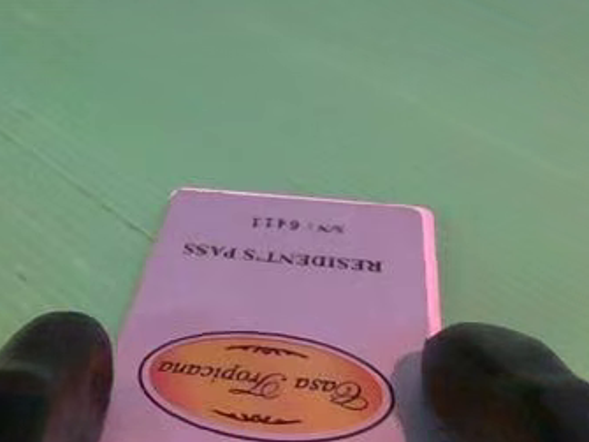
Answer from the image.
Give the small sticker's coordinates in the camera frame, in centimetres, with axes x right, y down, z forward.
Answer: (0.8, 1.6, 11.3)
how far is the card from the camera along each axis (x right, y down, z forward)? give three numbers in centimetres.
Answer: (0.9, 2.2, 10.5)
